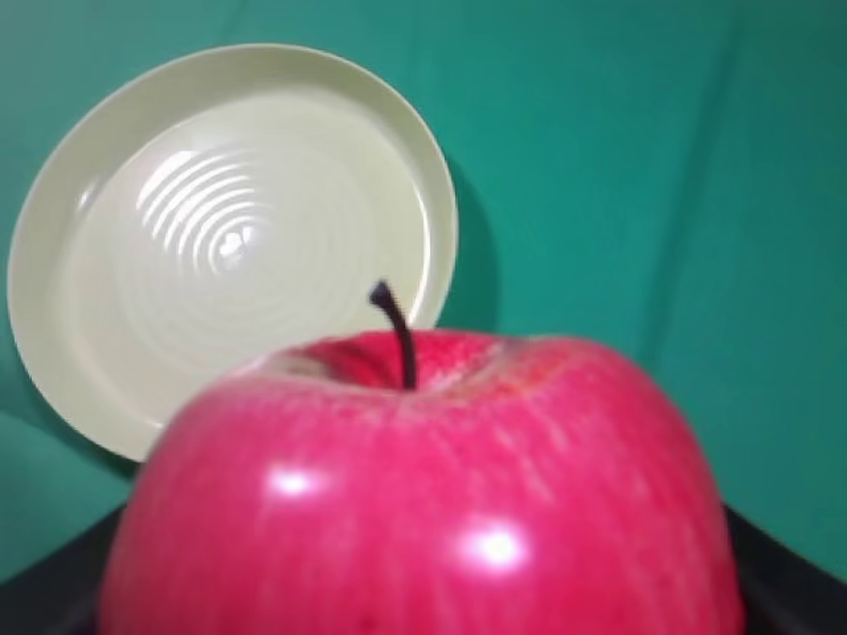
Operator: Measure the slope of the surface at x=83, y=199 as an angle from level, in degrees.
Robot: 45
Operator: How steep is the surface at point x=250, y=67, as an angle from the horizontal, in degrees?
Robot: 51
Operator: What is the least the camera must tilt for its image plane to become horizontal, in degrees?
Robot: 20
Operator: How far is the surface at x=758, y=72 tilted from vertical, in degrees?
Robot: 90
